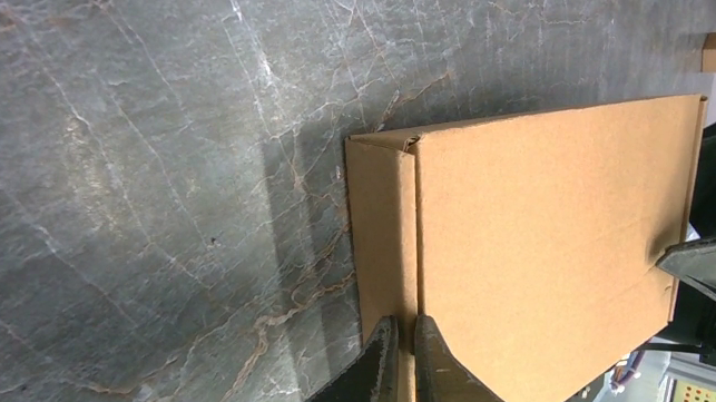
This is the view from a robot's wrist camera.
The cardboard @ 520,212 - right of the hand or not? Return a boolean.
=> true
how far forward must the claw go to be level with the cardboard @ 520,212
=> about 1.5 in
